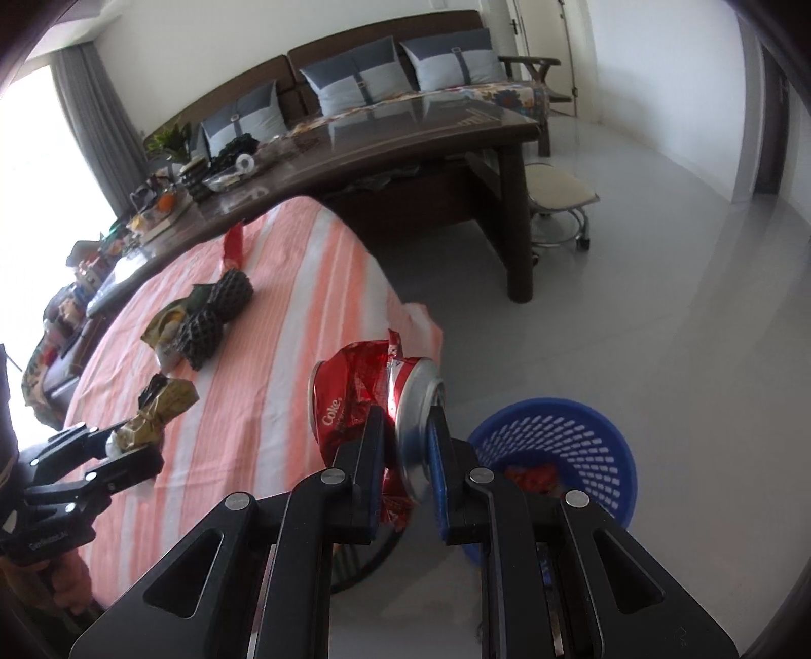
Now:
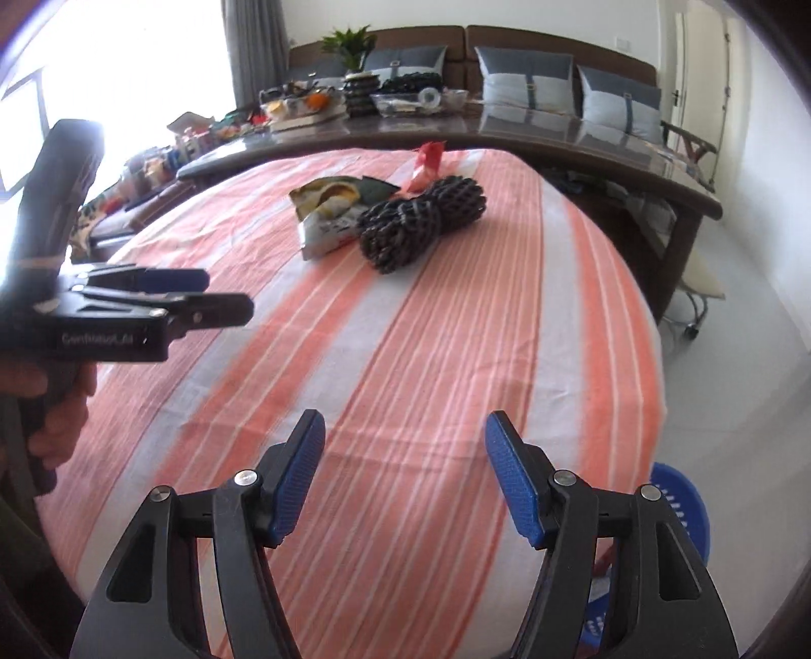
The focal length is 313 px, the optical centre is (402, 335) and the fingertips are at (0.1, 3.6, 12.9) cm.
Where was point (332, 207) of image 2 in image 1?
[167, 333]
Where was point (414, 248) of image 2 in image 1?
[205, 349]
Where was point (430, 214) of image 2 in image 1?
[208, 321]
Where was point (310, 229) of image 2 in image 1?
[159, 357]
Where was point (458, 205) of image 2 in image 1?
[227, 299]
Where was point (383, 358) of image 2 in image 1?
[203, 426]
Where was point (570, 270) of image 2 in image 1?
[304, 310]
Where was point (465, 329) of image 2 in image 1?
[236, 391]
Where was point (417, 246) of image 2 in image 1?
[207, 346]
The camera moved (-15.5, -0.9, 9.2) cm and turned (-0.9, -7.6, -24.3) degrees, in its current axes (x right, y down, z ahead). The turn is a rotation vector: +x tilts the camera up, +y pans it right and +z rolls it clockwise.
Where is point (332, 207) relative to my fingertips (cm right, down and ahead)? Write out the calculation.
Same point in image 1: (167, 333)
Lens distortion: too large to triangulate
Estimated depth ≈ 23.5 cm
Right of the camera ≈ -5.7 cm
Down from the camera ≈ -10.4 cm
Offset = (right, down, depth) - fingertips = (-5.7, -10.4, 23.5) - (0.1, 3.6, 12.9) = (-5.8, -14.0, 10.6) cm
Between the fingers? no
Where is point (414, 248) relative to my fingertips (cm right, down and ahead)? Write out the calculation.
Same point in image 1: (205, 349)
Lens distortion: too large to triangulate
Estimated depth ≈ 19.7 cm
Right of the camera = (x - centre x) * depth / focal length = (414 - 402) * 19.7 / 313 = 0.8 cm
Down from the camera = (y - centre y) * depth / focal length = (248 - 335) * 19.7 / 313 = -5.5 cm
Offset = (right, down, depth) - fingertips = (0.8, -5.5, 19.7) - (0.1, 3.6, 12.9) = (0.7, -9.1, 6.8) cm
Between the fingers? no
